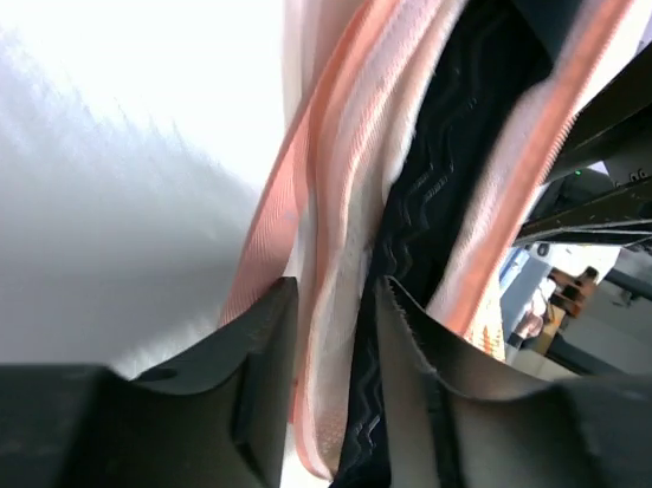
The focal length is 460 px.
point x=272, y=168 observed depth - 0.121 meters
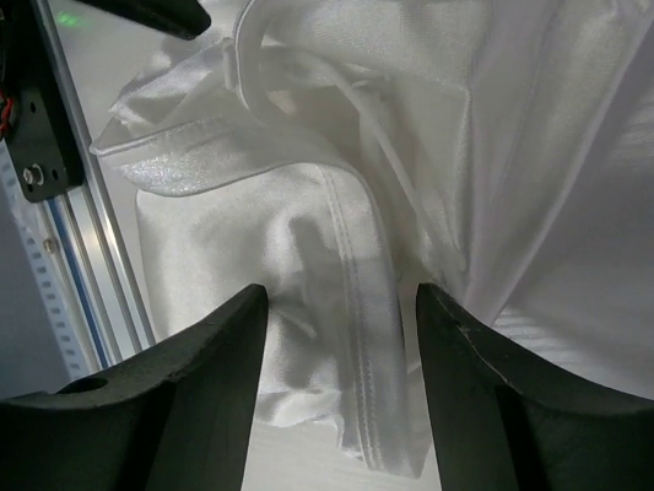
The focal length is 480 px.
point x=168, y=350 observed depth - 0.094 meters
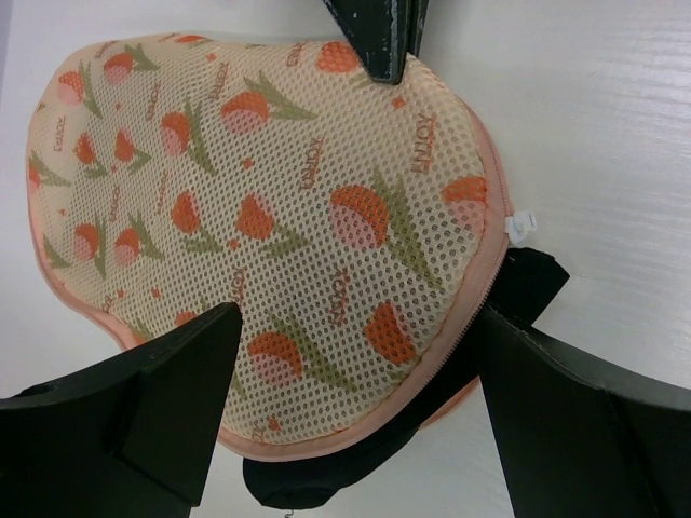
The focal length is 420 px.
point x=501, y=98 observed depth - 0.178 meters
